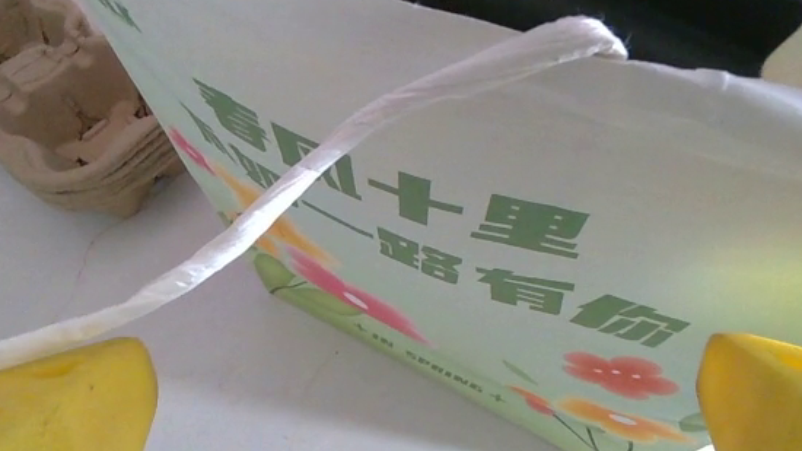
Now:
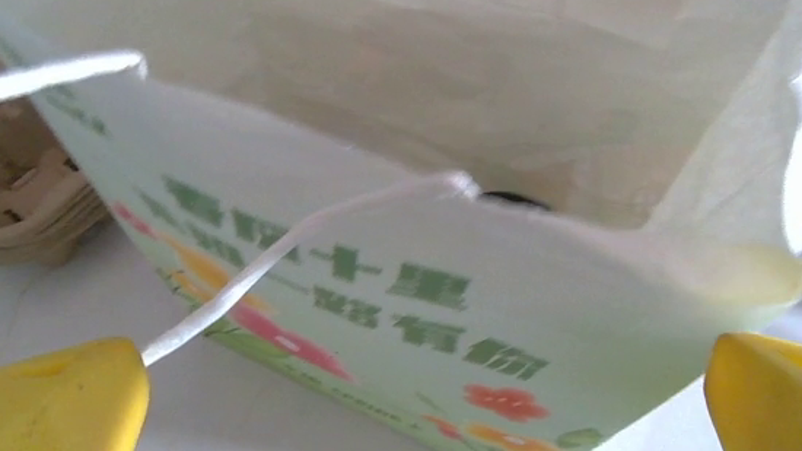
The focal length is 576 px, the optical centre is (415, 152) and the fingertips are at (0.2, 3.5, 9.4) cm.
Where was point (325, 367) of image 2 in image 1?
[397, 327]
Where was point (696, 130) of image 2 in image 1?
out of view
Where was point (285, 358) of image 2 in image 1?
[353, 316]
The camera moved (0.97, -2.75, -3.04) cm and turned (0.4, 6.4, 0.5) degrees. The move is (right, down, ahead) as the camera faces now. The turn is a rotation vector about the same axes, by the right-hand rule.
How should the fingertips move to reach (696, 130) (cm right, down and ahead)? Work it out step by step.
In image 1: out of view, so can't triangulate
Depth by eye ≈ 21.9 cm
Right of the camera = (x − centre x) × depth / focal length = (696 − 415) × 21.9 / 576 = 10.7 cm
Down from the camera = (y − centre y) × depth / focal length = (130 − 152) × 21.9 / 576 = -0.8 cm
From the fingertips = (right, down, depth) − fingertips = (10.7, -0.8, 21.9) − (0.2, 3.5, 9.4) = (10.5, -4.3, 12.5) cm
Would the fingertips close on that exact spot? no
